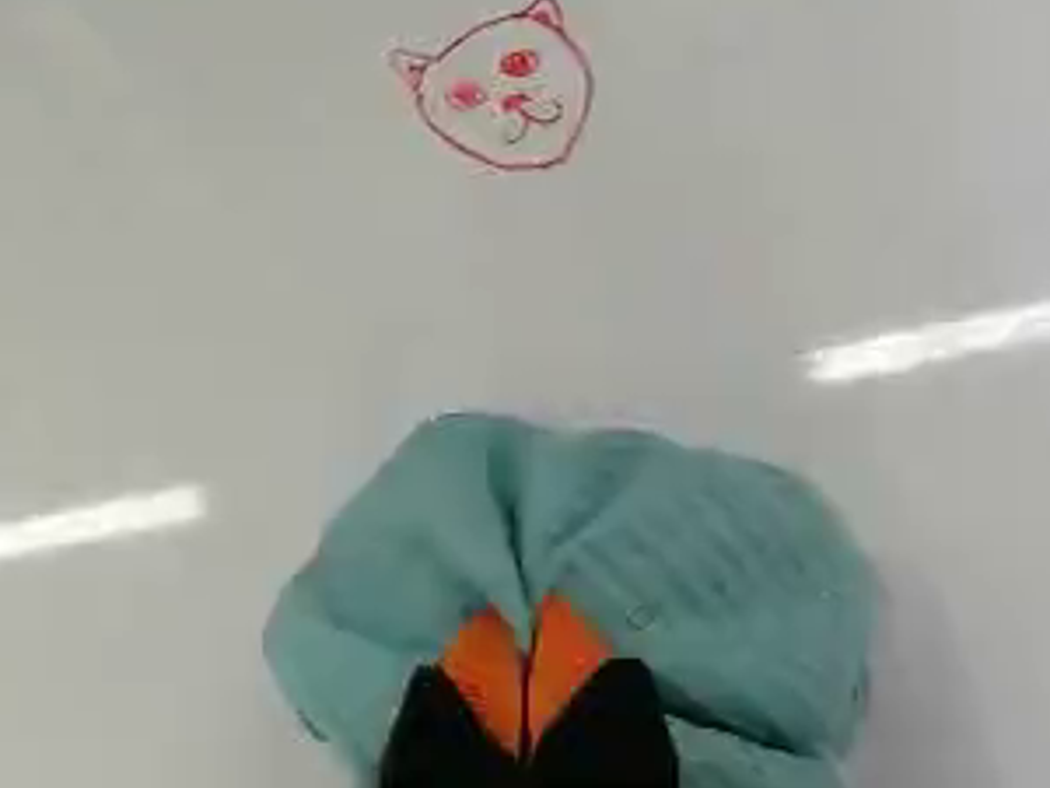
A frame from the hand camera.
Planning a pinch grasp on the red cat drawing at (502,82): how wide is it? 7.2 cm
